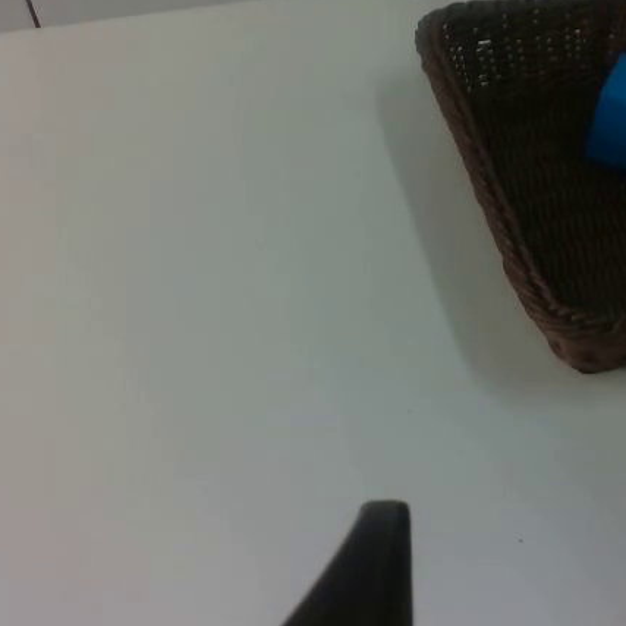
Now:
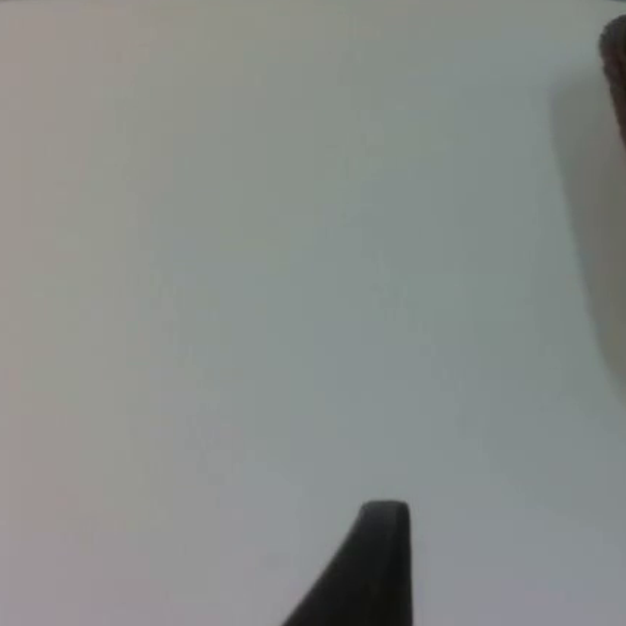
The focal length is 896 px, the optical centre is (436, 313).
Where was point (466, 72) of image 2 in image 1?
[289, 82]
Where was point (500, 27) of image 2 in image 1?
[317, 32]
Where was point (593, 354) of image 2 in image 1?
[451, 349]
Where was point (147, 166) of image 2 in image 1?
out of view
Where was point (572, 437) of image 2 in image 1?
[441, 435]
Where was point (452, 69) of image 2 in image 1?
[273, 81]
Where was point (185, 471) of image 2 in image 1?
[39, 541]
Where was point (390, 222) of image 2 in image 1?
[229, 245]
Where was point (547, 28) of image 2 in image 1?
[364, 29]
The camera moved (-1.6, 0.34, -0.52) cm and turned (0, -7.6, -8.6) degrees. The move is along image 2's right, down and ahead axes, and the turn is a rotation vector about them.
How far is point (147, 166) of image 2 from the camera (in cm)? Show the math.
Same point in image 1: out of view, so can't triangulate
Depth by eye ≈ 59.1 cm
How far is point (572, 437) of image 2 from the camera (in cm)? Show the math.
Same point in image 1: (441, 435)
Lens distortion: small
With the camera's turn undone = (441, 435) rotated by (0, 7.6, 8.6) degrees = (542, 444)
Shift in x = 542 − 572 = -30 px
Pixels from centre = 542 − 436 = 106 px
Depth = (focal length × move right − pixels from centre × move ahead) / shift = (896 × (-1.6) − 106 × (-0.52)) / (-30) = (-1433.6 − (-55.12)) / (-30) = -1378.48 / (-30) = 45.9 cm
